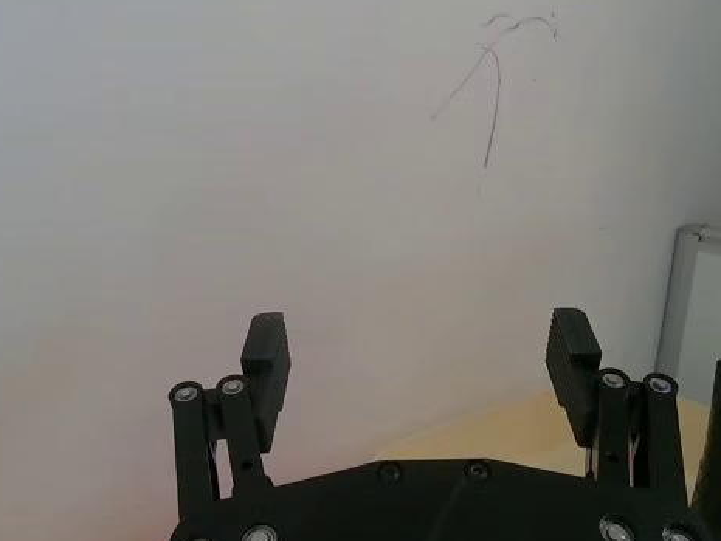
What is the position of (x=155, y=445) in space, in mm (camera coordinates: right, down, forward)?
(-140, 120, 424)

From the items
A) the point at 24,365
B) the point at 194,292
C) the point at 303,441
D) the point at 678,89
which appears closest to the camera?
the point at 24,365

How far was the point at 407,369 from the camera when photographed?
581 mm

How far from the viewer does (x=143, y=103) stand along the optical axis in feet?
1.255

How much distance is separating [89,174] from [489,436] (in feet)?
1.451

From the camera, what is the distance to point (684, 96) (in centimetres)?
75.1

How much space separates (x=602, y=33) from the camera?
2.054 ft

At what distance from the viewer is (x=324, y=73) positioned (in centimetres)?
45.0

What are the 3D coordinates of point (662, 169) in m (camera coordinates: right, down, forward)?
(0.388, -0.129, 0.760)

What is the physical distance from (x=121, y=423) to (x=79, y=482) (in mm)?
42

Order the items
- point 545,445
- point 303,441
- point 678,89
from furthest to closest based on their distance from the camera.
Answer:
1. point 678,89
2. point 545,445
3. point 303,441

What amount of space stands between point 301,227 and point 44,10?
8.45 inches

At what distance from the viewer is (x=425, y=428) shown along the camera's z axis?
0.611 m

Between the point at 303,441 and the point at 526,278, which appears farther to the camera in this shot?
the point at 526,278

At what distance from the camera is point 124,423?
40.8 cm

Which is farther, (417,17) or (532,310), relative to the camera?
(532,310)

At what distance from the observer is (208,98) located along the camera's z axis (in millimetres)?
405

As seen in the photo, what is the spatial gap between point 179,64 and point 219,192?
0.086m

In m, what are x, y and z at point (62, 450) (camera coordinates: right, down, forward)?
(-0.183, 0.111, 0.384)

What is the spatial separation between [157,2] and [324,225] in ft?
0.642

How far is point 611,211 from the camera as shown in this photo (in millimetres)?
713

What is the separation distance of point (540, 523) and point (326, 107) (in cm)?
39.6

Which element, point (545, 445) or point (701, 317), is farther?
point (701, 317)
